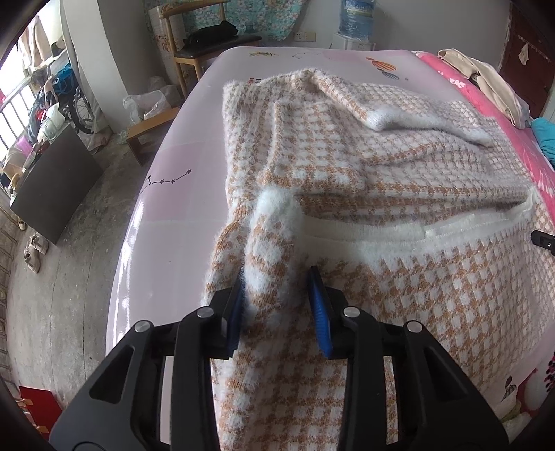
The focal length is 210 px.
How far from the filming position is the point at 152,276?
14.2 cm

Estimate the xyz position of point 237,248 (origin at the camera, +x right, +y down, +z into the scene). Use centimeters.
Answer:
(-2.4, 1.6, 12.0)

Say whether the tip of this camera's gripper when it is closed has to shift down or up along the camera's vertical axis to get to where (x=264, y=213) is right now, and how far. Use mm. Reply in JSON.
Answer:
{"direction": "up", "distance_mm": 39}

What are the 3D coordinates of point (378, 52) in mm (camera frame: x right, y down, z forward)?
(285, -484, 419)

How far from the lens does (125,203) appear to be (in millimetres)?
789

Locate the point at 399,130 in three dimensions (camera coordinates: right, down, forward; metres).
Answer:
(0.116, -0.087, 0.168)

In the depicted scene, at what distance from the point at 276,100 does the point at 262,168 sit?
0.309ft

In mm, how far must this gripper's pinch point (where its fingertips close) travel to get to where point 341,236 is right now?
47

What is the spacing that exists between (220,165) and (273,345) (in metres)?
0.159

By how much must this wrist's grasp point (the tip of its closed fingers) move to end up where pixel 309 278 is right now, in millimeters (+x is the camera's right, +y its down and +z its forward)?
(16, -5, -22)

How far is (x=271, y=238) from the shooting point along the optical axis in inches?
3.93

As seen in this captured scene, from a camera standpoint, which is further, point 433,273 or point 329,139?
point 329,139

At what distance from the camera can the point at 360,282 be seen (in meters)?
0.116

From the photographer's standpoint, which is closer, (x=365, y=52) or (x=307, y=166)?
(x=307, y=166)

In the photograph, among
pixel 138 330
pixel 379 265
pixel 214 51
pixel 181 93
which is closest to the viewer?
pixel 138 330

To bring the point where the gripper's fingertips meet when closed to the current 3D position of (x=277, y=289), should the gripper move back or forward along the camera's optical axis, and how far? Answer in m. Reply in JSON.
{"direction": "back", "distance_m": 0.036}

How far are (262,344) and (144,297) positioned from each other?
0.107 metres

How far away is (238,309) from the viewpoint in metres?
0.088

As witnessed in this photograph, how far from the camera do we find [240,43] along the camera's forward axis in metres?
0.779

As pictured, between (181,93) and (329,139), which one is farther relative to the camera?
(181,93)

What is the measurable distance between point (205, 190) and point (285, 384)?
6.31 inches

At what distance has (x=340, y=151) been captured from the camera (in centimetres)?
15.1

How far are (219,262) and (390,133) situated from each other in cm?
18.2

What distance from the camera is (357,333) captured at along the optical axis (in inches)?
2.54

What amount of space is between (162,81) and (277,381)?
67.54 inches

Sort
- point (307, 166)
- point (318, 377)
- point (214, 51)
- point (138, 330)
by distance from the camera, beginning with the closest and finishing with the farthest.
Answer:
point (138, 330) → point (318, 377) → point (307, 166) → point (214, 51)

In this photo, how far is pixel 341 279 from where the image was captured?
118mm
